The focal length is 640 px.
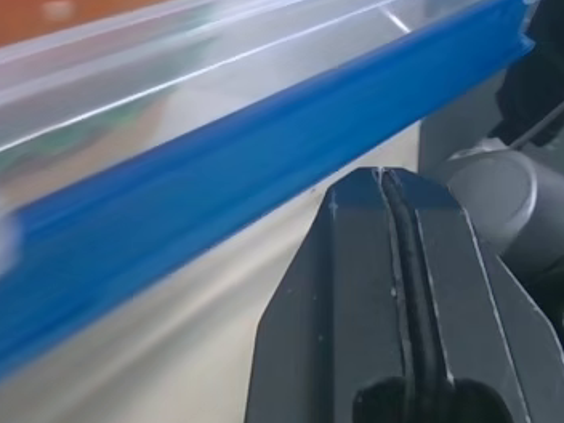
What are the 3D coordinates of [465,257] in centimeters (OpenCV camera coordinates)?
(2.1, 0.5, 7.2)

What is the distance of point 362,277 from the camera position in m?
0.070

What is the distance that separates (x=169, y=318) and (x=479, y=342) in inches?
5.54

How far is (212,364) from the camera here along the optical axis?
19.3 cm

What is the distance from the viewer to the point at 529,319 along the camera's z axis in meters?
0.067

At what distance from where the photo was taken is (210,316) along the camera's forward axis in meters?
0.196

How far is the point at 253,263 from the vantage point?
0.654 feet

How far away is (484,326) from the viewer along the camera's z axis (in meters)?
0.065

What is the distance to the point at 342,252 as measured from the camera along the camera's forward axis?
0.240ft

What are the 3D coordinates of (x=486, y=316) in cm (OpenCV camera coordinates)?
(2.1, 1.1, 6.6)

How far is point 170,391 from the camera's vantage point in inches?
7.36

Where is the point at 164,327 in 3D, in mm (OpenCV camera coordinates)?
(-34, 33, 192)

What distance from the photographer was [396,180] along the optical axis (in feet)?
0.283
